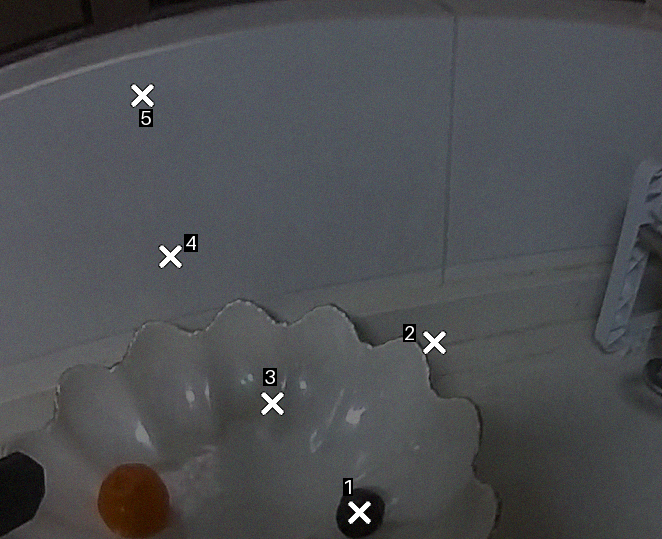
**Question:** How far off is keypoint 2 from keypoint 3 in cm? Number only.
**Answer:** 13.7

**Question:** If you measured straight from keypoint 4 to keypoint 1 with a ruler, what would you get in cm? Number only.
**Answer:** 20.3

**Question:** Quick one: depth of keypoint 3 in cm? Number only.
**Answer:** 38.9

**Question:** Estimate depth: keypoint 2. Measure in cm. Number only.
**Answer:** 45.0

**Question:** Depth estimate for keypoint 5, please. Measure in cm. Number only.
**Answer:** 32.6

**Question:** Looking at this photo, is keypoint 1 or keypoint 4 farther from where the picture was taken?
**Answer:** keypoint 4

